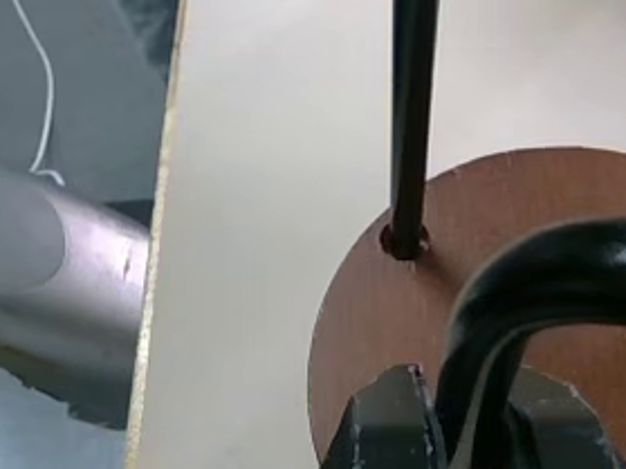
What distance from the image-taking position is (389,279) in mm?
162

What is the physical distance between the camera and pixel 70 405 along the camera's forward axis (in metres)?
0.416

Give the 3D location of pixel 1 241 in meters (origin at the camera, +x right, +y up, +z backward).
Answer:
(-0.127, -0.003, -0.368)

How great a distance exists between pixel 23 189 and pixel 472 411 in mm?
344

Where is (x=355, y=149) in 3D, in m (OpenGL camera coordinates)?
(0.011, 0.022, -0.229)

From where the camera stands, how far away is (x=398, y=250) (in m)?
0.159

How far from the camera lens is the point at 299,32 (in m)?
0.254

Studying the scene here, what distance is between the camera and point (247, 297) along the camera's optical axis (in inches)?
8.32

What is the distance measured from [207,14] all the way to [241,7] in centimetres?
1.0

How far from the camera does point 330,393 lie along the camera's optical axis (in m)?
0.156

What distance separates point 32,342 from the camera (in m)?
0.373

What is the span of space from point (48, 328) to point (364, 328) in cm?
24.8

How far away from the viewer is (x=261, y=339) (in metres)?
0.205

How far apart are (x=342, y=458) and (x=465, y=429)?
0.040ft

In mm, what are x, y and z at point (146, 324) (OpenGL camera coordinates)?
(-39, -22, -213)

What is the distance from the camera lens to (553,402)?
79 mm
